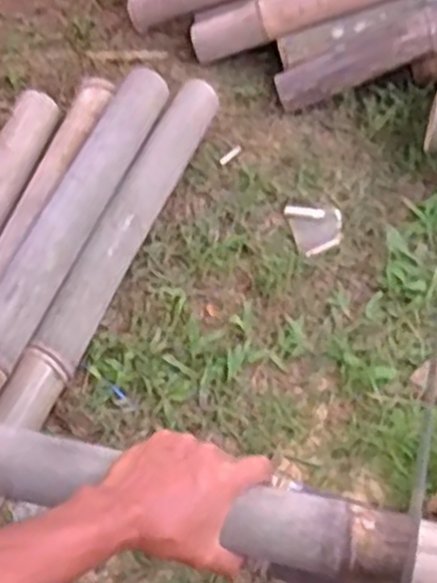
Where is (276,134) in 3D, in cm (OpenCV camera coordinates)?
(8.4, -22.4, 117.8)

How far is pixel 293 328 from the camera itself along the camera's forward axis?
994mm

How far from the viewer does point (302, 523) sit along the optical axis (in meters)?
0.57

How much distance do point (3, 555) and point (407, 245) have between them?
739 millimetres

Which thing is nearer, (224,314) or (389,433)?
(389,433)

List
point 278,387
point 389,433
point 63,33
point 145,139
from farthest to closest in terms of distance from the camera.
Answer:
1. point 63,33
2. point 145,139
3. point 278,387
4. point 389,433

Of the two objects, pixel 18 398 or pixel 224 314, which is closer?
pixel 18 398

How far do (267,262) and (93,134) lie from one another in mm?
293

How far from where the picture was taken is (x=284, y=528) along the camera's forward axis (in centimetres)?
57.6

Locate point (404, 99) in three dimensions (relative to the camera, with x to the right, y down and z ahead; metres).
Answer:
(0.266, -0.267, 1.164)

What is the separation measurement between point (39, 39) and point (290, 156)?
49.2 centimetres

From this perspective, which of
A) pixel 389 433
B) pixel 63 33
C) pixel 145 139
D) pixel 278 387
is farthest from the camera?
pixel 63 33

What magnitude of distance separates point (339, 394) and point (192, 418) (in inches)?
7.17

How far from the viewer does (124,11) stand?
1.37 meters

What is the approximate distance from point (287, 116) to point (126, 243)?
35.0 cm

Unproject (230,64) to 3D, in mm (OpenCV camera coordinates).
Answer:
(17, -342, 1259)

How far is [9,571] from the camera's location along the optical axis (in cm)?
44.3

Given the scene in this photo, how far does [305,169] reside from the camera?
1126 millimetres

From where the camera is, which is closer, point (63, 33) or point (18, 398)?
point (18, 398)

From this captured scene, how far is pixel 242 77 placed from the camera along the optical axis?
124.5cm

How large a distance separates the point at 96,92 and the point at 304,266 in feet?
1.31

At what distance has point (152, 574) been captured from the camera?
31.91 inches

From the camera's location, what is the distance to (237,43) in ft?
4.08
